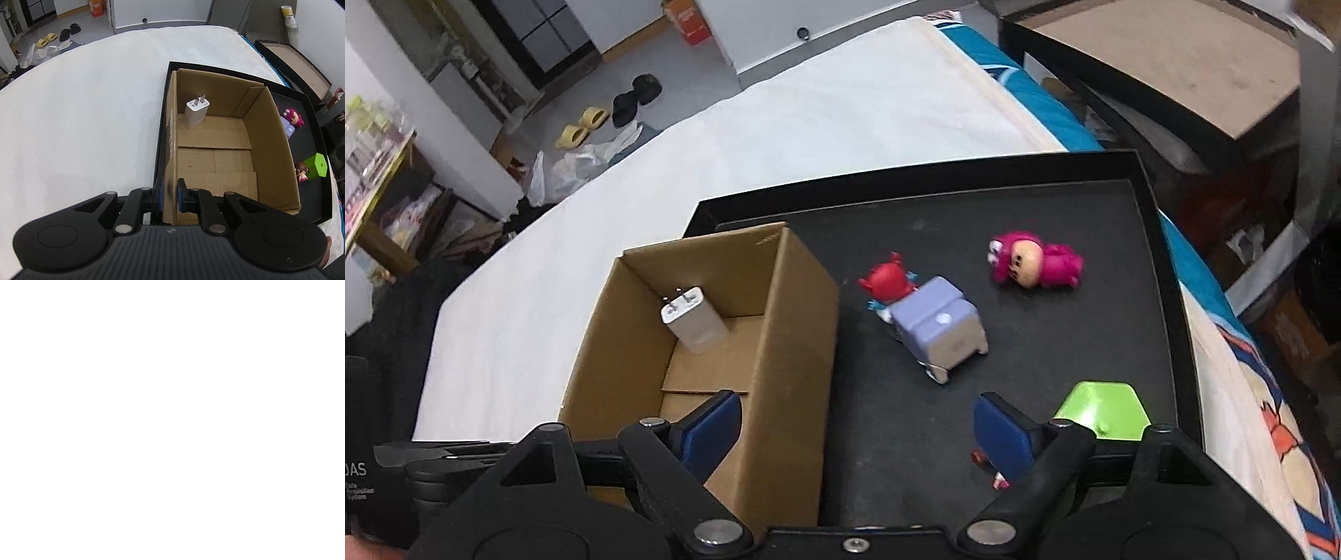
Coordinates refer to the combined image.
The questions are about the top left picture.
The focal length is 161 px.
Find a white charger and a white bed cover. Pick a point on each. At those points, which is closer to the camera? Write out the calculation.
White charger: pixel (195, 112), depth: about 22.3 cm
White bed cover: pixel (85, 107), depth: about 27.5 cm
Compare the depths: 22.3 < 27.5
Closer to the camera: white charger
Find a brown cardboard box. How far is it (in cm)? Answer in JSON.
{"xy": [269, 138], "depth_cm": 20.0}
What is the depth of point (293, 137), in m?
0.29
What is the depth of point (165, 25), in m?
1.18
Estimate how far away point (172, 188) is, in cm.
12.4
